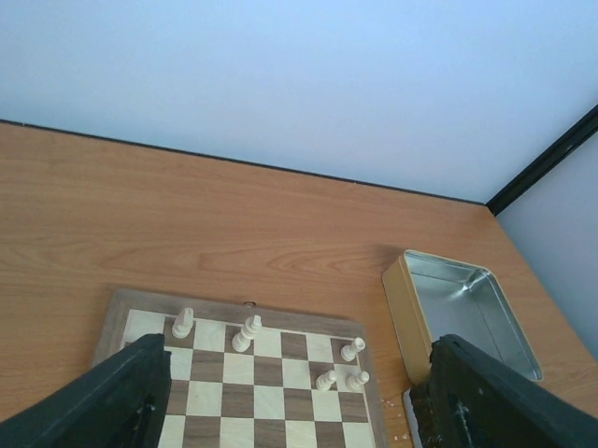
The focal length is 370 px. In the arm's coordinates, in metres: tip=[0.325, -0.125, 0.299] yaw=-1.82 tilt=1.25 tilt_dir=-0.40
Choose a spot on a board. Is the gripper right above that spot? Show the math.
Board: pixel (252, 399)
Spot straight below the gripper: below the picture
Offset right in the picture ≈ 0.067 m
Offset up in the picture ≈ 0.084 m
Picture right, in the arm's axes = (cos(yaw), sin(yaw)) = (cos(-1.82), sin(-1.82)) = (-0.247, -0.969)
Picture up, in the arm's axes = (-sin(yaw), cos(yaw)) = (0.969, -0.247)
Move = offset right × picture right + offset up × picture up = 0.067 × (-0.247, -0.969) + 0.084 × (0.969, -0.247) = (0.065, -0.086) m
New position = tip + move = (0.325, -0.125) + (0.065, -0.086) = (0.390, -0.211) m
Length of the move = √(0.065² + (-0.086)²) = 0.108 m
Lined up (within 0.02 m)? 0.108 ≥ 0.02, so no
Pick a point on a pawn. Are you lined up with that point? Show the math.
Pawn: pixel (183, 322)
Spot straight below the gripper: below the picture
Offset right in the picture ≈ -0.014 m
Offset up in the picture ≈ 0.128 m
Picture right, in the arm's axes = (cos(yaw), sin(yaw)) = (cos(-1.82), sin(-1.82)) = (-0.247, -0.969)
Picture up, in the arm's axes = (-sin(yaw), cos(yaw)) = (0.969, -0.247)
Move = offset right × picture right + offset up × picture up = -0.014 × (-0.247, -0.969) + 0.128 × (0.969, -0.247) = (0.127, -0.018) m
New position = tip + move = (0.325, -0.125) + (0.127, -0.018) = (0.452, -0.143) m
Length of the move = √(0.127² + (-0.018)²) = 0.128 m
Lined up (within 0.02 m)? 0.128 ≥ 0.02, so no
